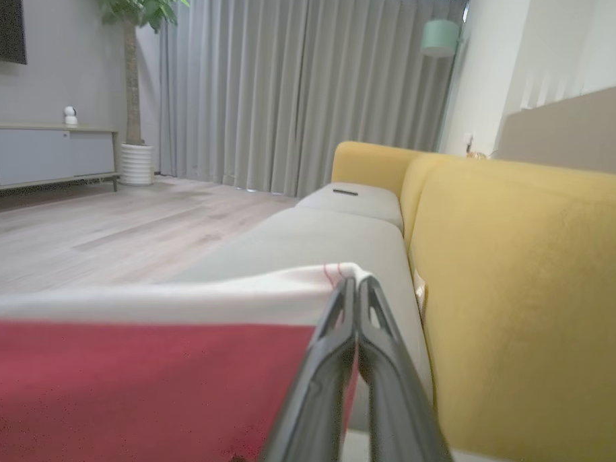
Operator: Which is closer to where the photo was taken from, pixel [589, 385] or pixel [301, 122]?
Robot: pixel [589, 385]
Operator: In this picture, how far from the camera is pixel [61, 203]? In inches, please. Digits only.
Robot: 100.5
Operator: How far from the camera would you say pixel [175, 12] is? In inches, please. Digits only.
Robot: 139.0
